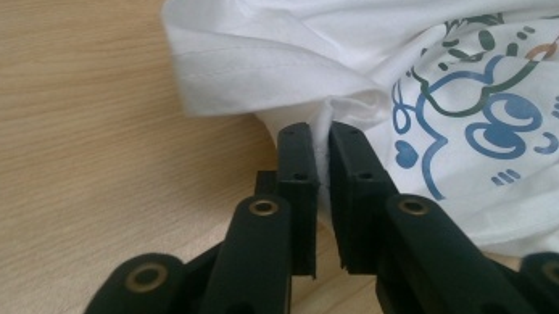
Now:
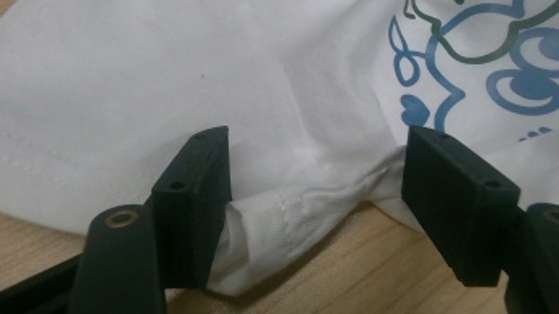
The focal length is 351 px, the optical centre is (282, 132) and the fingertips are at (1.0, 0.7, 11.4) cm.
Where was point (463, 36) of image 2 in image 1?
[446, 94]
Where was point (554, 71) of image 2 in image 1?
[517, 127]
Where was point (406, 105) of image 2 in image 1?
[400, 149]
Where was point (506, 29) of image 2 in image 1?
[479, 92]
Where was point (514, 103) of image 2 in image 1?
[487, 149]
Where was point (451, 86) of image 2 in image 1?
[436, 134]
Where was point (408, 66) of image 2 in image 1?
[402, 117]
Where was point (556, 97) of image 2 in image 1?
[518, 146]
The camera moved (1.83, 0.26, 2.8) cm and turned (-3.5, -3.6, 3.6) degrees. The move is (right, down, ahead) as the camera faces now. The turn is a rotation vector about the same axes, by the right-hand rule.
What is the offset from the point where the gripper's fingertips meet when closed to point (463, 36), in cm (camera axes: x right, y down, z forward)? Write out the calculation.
Same point in image 1: (446, 94)
Lens distortion: small
Without the rotation = (446, 94) rotated by (3.5, 3.6, -3.6) degrees = (472, 59)
Parallax in y = 59 - 36 = 23 px
Pixels from centre = 59 - 132 = -73 px
Depth = (focal length * move down - pixels from centre * move ahead) / parallax = (351 * 0.26 - (-73) * 2.8) / 23 = (91.26 - (-204.4)) / 23 = 295.66 / 23 = 12.9 cm
Right of the camera = (x - centre x) * depth / focal length = (463 - 282) * 12.9 / 351 = 6.7 cm
Down from the camera = (y - centre y) * depth / focal length = (36 - 132) * 12.9 / 351 = -3.5 cm
Offset = (right, down, depth) - fingertips = (6.7, -3.5, 12.9) - (1.0, 0.7, 11.4) = (5.7, -4.2, 1.5) cm
Is that point where the fingertips would close? no
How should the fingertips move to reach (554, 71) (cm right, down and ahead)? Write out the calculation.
Same point in image 1: (517, 127)
Lens distortion: small
Without the rotation = (517, 127) rotated by (3.5, 3.6, -3.6) degrees = (550, 89)
Parallax in y = 89 - 71 = 18 px
Pixels from centre = 89 - 132 = -43 px
Depth = (focal length * move down - pixels from centre * move ahead) / parallax = (351 * 0.26 - (-43) * 2.8) / 18 = (91.26 - (-120.4)) / 18 = 211.66 / 18 = 11.8 cm
Right of the camera = (x - centre x) * depth / focal length = (554 - 282) * 11.8 / 351 = 9.1 cm
Down from the camera = (y - centre y) * depth / focal length = (71 - 132) * 11.8 / 351 = -2.1 cm
Offset = (right, down, depth) - fingertips = (9.1, -2.1, 11.8) - (1.0, 0.7, 11.4) = (8.1, -2.8, 0.4) cm
Is that point where the fingertips would close? no
